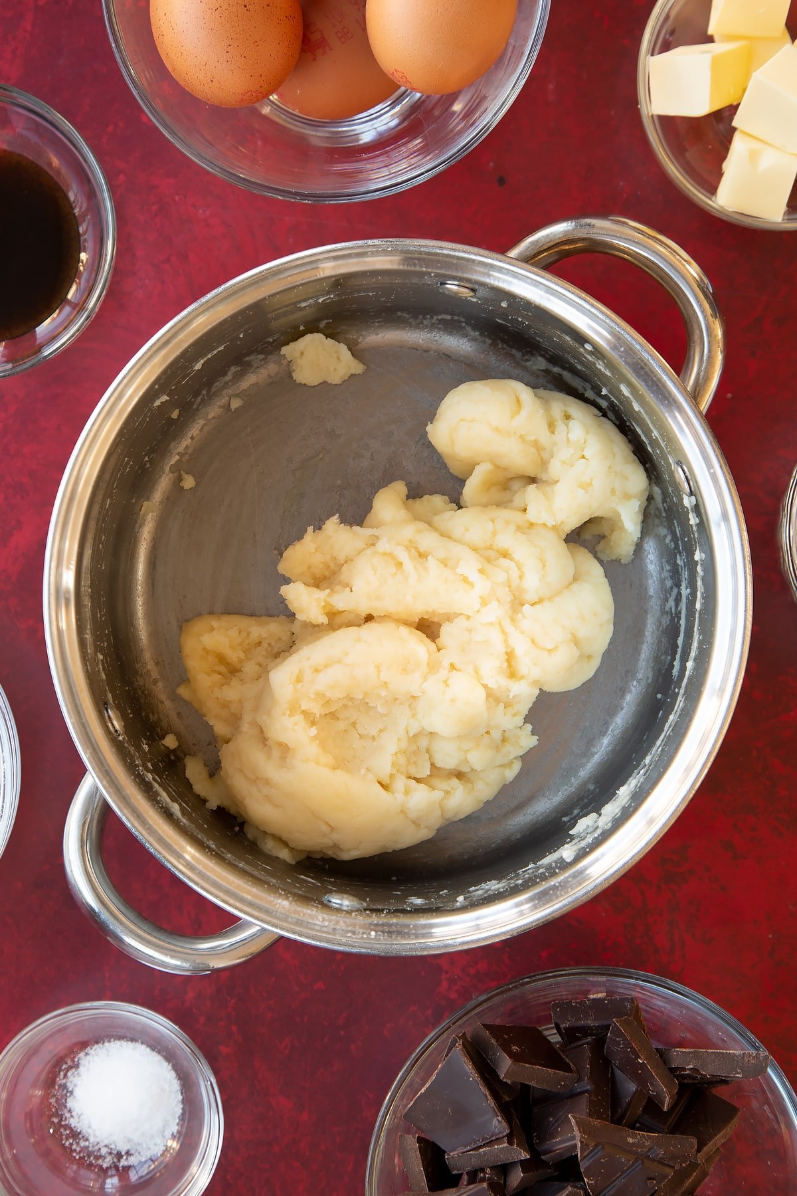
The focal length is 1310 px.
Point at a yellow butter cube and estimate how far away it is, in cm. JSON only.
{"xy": [698, 78], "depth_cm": 40.6}
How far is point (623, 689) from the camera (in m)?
0.438
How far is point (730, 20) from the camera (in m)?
0.408
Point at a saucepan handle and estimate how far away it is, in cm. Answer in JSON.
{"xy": [128, 917], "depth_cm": 39.5}
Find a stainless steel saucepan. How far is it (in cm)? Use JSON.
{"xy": [331, 470], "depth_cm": 43.8}
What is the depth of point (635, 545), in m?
0.433
